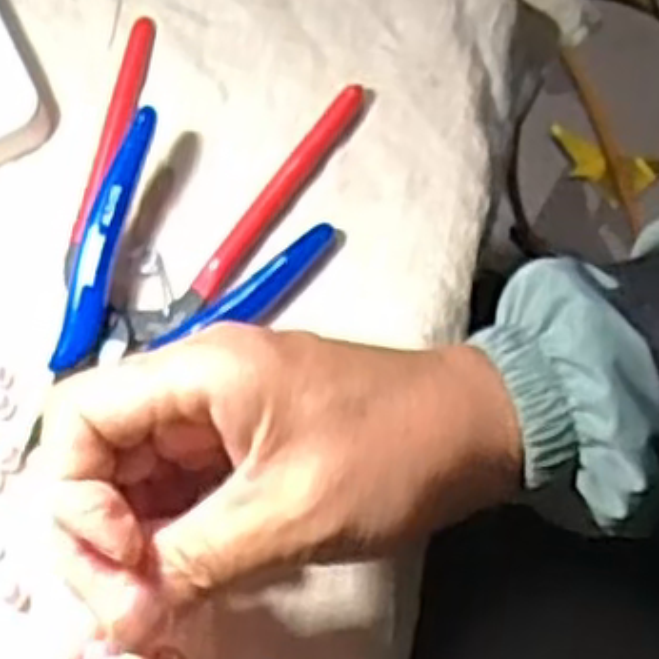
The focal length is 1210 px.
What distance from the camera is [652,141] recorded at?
0.994m

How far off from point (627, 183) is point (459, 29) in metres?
0.590

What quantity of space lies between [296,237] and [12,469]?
0.120 meters

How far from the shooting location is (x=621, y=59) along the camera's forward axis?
100.3cm

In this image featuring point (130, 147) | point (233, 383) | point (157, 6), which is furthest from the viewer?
point (157, 6)

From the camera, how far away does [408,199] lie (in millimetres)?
421

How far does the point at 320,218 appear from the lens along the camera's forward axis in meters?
0.419

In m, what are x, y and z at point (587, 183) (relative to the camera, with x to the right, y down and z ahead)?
(0.209, -0.119, 0.977)

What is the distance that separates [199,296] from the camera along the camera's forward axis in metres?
0.410

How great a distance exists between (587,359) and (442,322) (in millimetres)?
80

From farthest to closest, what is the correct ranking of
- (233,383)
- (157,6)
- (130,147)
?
(157,6) → (130,147) → (233,383)

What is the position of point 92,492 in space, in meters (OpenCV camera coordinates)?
(-0.062, 0.042, 0.325)

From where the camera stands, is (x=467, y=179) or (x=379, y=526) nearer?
(x=379, y=526)

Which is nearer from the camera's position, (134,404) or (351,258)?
(134,404)

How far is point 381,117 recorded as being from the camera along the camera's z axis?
42.9cm

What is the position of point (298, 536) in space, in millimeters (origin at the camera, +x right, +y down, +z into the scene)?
(-8, 53, 325)

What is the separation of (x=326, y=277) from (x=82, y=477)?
12.0cm

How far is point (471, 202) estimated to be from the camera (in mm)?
419

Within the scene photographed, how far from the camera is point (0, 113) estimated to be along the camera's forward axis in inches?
16.53

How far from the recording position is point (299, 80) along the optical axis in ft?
1.436

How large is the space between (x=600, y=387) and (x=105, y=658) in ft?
0.488

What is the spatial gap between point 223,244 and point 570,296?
0.128m
